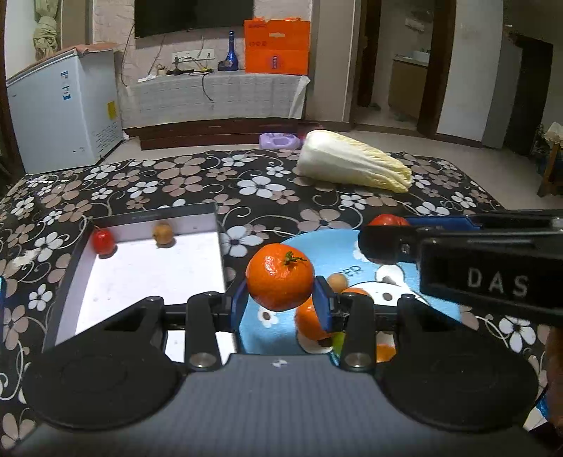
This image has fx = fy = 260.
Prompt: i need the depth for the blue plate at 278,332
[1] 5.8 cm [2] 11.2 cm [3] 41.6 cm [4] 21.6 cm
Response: [4]

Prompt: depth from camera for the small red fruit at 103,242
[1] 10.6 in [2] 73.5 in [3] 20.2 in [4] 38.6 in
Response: [1]

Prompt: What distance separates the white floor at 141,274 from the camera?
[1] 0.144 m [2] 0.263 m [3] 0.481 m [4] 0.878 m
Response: [2]

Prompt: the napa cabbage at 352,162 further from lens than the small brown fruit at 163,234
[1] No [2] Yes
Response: [2]

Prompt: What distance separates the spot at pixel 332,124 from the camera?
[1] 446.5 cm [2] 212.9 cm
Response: [2]

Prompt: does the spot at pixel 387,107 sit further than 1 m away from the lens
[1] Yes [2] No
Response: [1]

